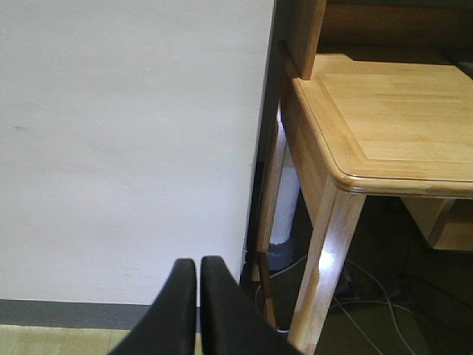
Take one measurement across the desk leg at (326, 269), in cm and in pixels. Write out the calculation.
Physical size ≈ 4.8 cm
Edge pixels: (307, 263), (339, 274)
Size in pixels = √((339 - 307)² + (274 - 263)²) = 34 px
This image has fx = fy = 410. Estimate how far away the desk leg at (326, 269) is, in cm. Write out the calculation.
Depth = focal length · physical size / size in pixels = 410 · 4.8 / 34 = 57.9 cm
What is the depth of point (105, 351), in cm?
109.7
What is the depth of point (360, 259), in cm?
142.8
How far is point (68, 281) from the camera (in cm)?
105.0
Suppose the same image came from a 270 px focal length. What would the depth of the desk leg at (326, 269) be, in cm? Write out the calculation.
Depth = focal length · physical size / size in pixels = 270 · 4.8 / 34 = 38.1 cm
